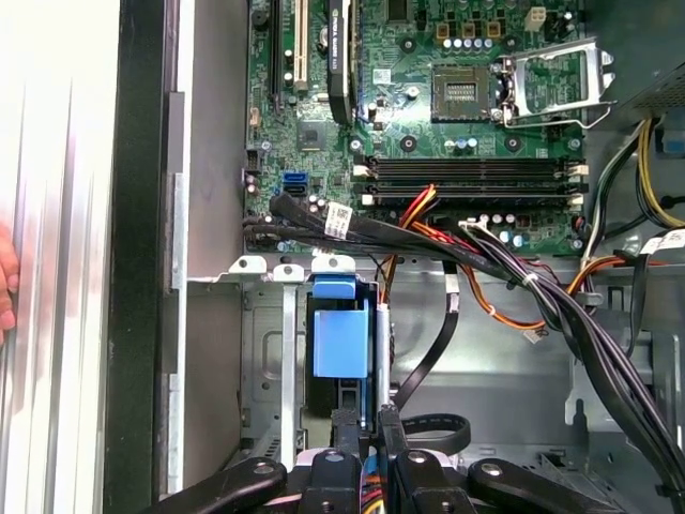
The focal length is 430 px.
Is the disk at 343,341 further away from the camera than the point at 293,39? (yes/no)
No.

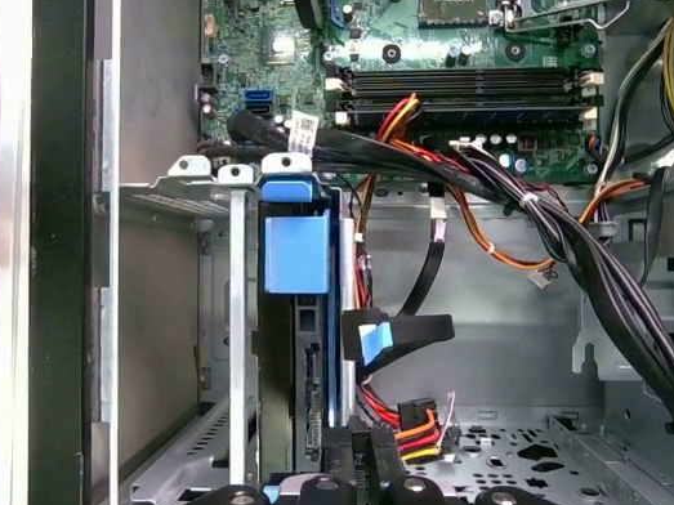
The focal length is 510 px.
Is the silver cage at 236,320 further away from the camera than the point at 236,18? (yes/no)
No.

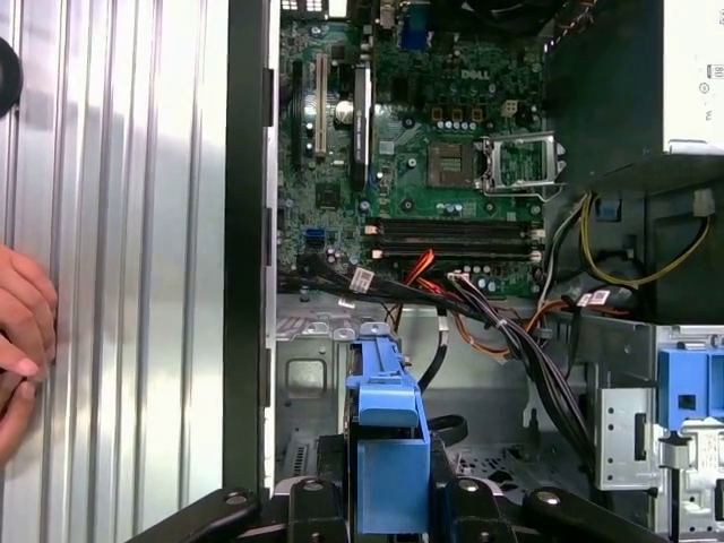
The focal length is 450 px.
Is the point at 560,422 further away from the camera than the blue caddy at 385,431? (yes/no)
Yes.

